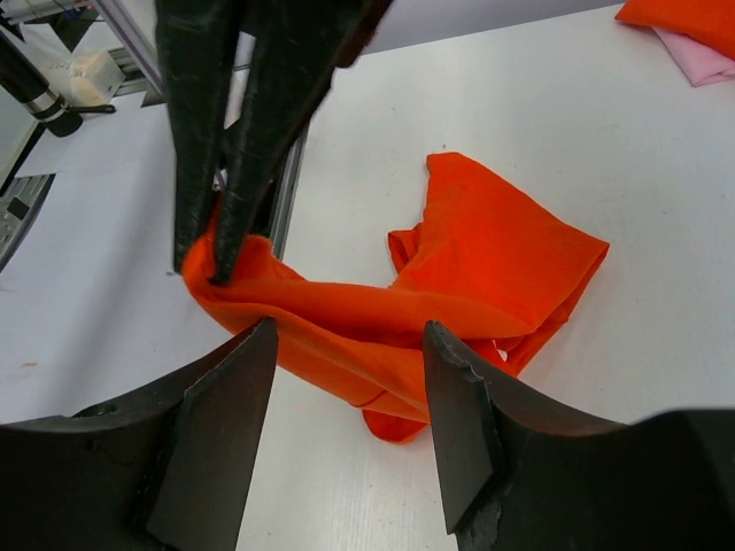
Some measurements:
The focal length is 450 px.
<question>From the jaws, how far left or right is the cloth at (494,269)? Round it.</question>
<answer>13 centimeters to the right to line up with the cloth at (494,269).</answer>
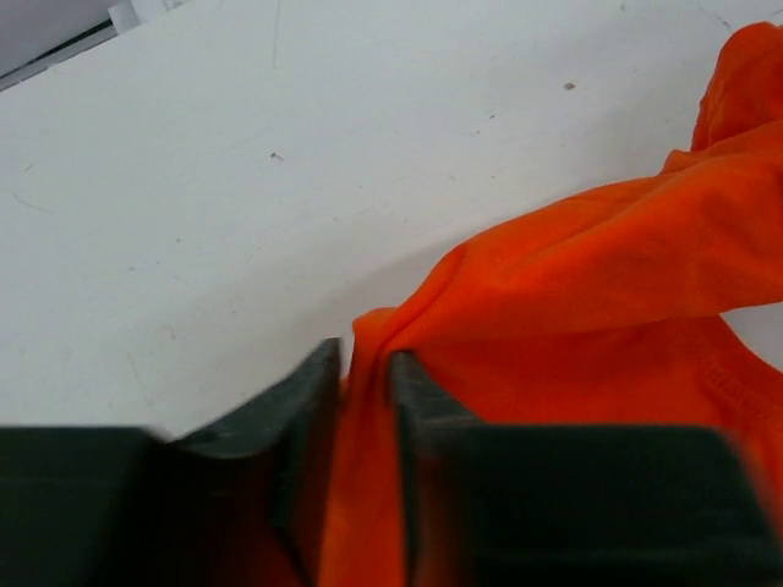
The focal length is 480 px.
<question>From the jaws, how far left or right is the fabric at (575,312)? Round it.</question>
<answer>7 centimeters to the right to line up with the fabric at (575,312).</answer>
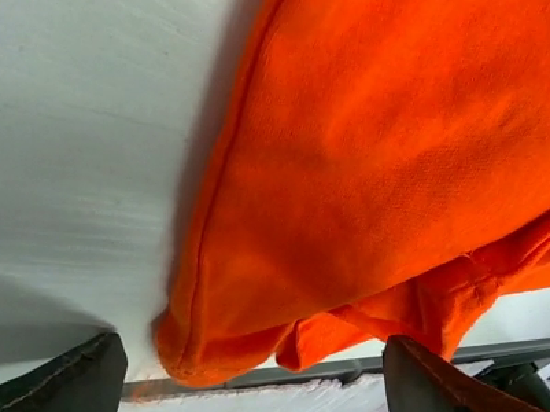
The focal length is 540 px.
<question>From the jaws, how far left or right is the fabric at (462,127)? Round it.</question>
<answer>5 centimeters to the right to line up with the fabric at (462,127).</answer>
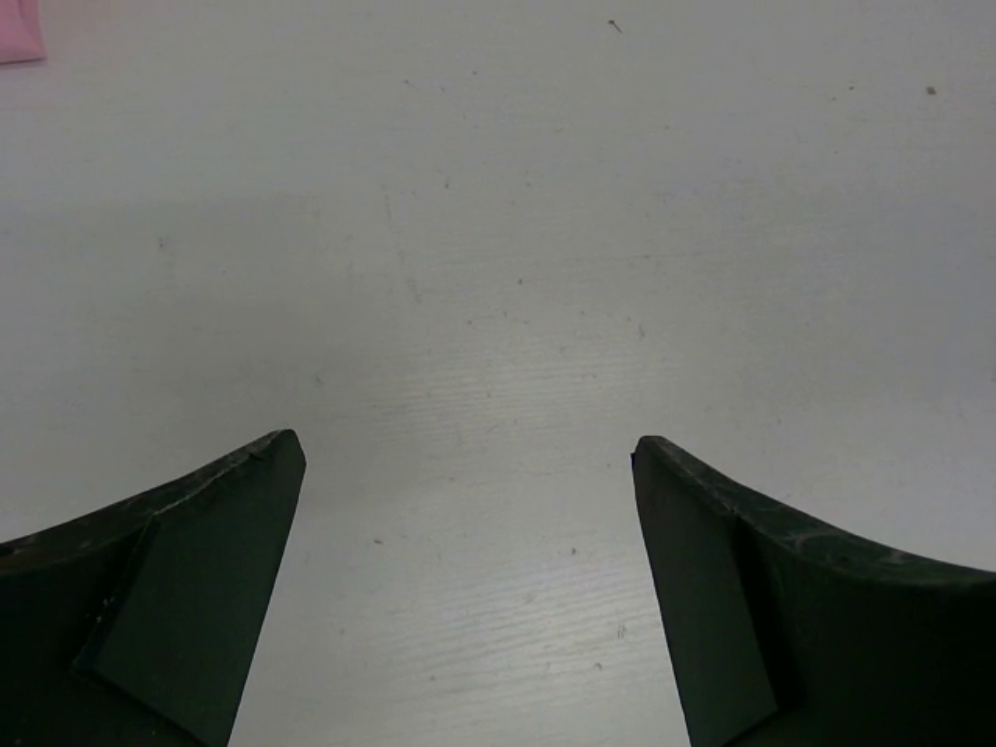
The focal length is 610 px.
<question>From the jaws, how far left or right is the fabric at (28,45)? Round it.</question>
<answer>21 centimeters to the left to line up with the fabric at (28,45).</answer>
